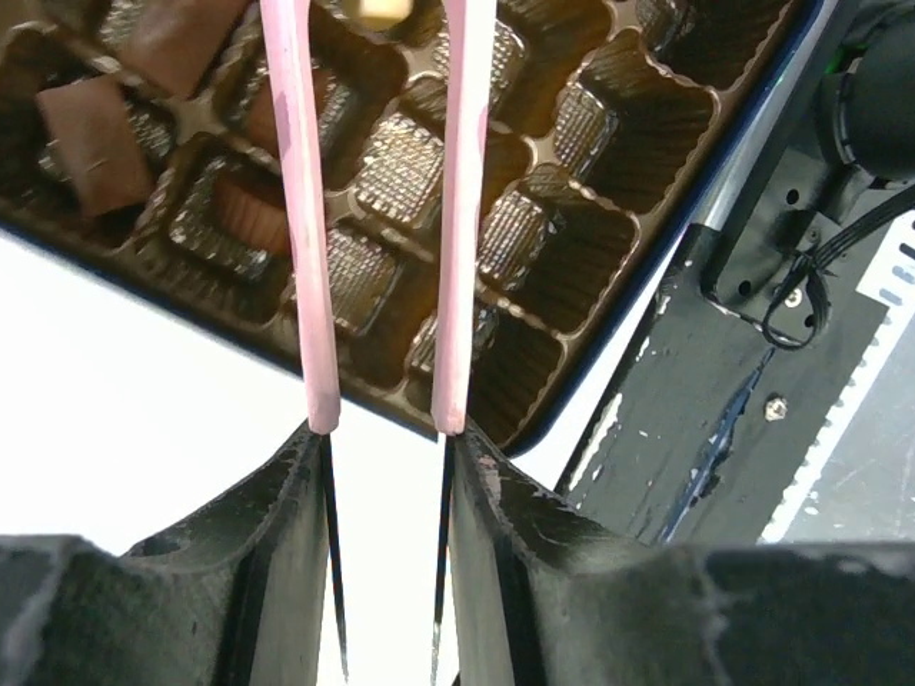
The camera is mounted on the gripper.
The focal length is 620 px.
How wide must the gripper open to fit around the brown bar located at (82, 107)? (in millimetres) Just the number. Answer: 23
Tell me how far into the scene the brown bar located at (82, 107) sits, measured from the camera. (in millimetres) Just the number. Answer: 170
